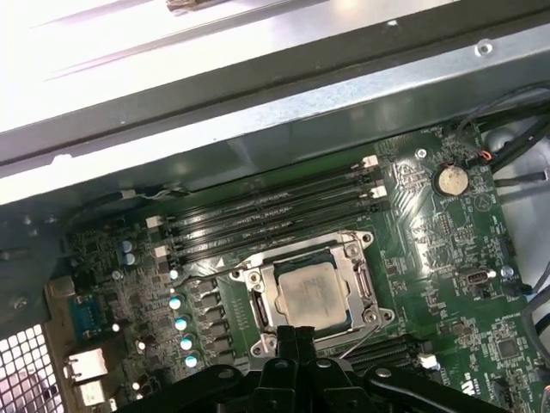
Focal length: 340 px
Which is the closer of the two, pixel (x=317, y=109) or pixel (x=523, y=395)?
pixel (x=317, y=109)

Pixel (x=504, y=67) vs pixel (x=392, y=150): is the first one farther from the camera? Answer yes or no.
no

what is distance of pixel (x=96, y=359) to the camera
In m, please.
0.212 metres

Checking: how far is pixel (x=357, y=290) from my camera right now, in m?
0.230 metres

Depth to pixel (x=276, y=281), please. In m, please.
0.232 metres

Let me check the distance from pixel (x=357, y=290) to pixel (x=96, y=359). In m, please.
0.173 metres

